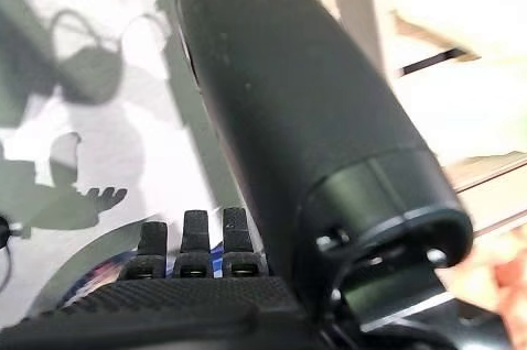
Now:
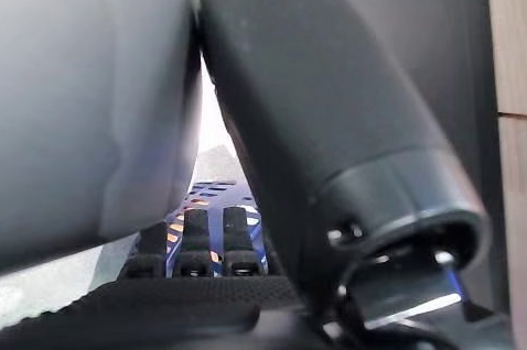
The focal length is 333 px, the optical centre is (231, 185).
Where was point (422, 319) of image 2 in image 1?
moved
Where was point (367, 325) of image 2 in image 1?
on the gripper
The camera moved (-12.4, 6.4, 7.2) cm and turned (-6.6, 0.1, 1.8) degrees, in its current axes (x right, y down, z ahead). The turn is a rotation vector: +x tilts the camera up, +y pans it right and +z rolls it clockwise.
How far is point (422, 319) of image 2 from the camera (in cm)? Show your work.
Same point in image 1: it moved, so can't triangulate
Depth by eye ≈ 5.5 cm
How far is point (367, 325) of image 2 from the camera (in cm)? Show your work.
Same point in image 1: it moves with the camera, so can't triangulate
Depth by eye ≈ 5.5 cm
